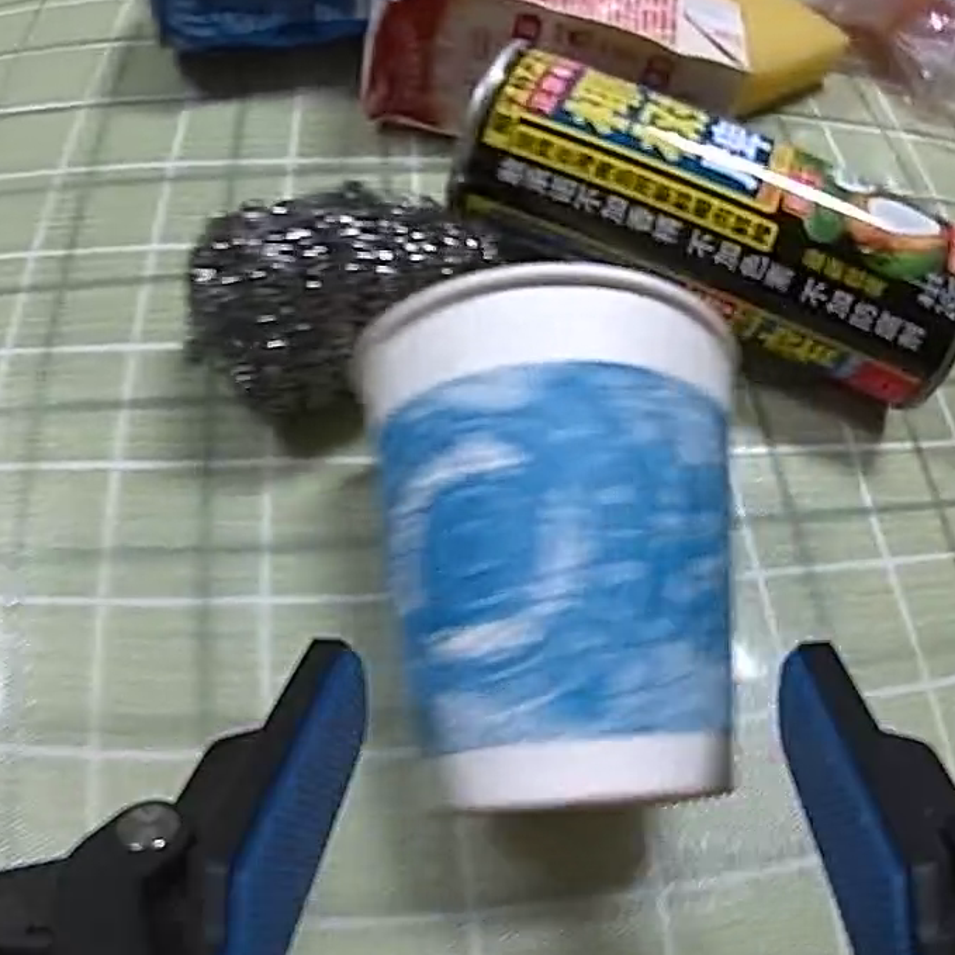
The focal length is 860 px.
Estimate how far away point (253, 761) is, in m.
0.089
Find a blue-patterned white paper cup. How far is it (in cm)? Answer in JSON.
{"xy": [553, 404], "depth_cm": 14.0}
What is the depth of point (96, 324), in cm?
19.9
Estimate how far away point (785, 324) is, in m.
0.203
